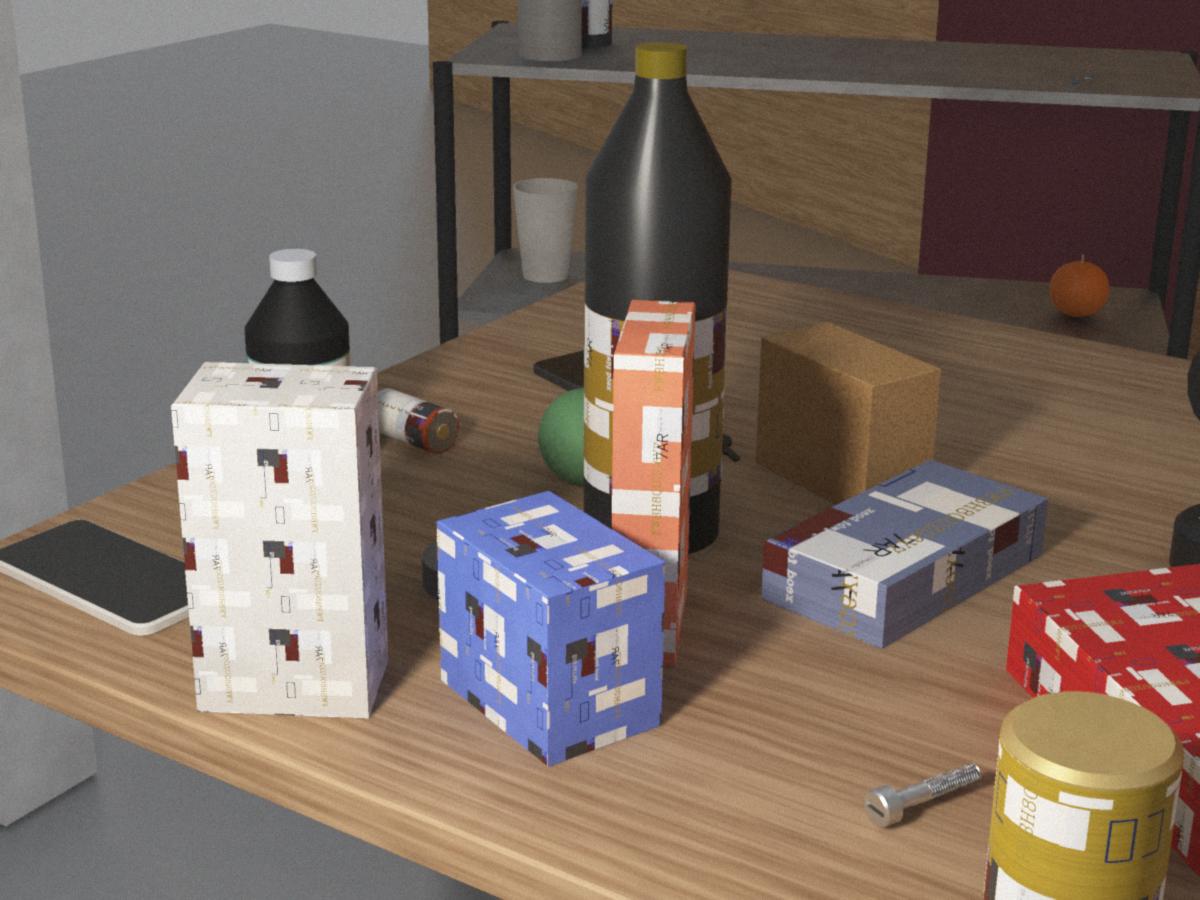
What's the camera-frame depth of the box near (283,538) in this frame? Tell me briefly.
The depth is 0.95 metres.

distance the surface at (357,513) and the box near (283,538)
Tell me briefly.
I'd say 0.04 metres.

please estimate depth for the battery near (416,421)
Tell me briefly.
I'd estimate 1.31 metres.

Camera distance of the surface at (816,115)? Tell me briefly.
4.44 metres.

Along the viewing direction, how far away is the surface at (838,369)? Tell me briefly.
Approximately 1.22 metres.

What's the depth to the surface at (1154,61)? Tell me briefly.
Roughly 2.07 metres.

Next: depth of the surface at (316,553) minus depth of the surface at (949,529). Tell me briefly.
Looks like -0.17 metres.

